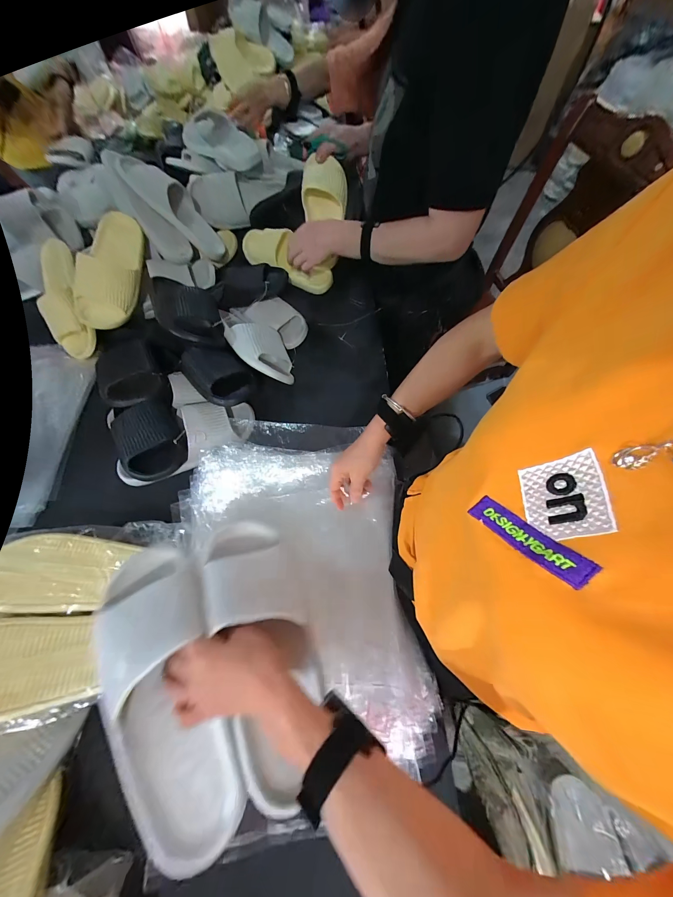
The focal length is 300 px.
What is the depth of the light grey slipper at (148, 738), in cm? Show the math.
Opposite edges: (130, 558), (200, 874)
Physical span parallel to the image plane ≈ 33.5 cm
Span in pixels = √((200 - 130)² + (874 - 558)²) = 324 px
Depth = focal length · physical span / span in pixels = 300 · 33.5 / 324 = 31.0 cm
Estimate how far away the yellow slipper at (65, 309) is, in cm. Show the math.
Opposite edges: (46, 241), (80, 360)
Physical span parallel to the image plane ≈ 28.6 cm
Span in pixels = √((80 - 46)² + (360 - 241)²) = 124 px
Depth = focal length · physical span / span in pixels = 300 · 28.6 / 124 = 69.2 cm
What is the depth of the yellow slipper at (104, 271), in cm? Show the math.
Opposite edges: (117, 211), (99, 331)
Physical span parallel to the image plane ≈ 28.2 cm
Span in pixels = √((117 - 99)² + (331 - 211)²) = 121 px
Depth = focal length · physical span / span in pixels = 300 · 28.2 / 121 = 69.9 cm
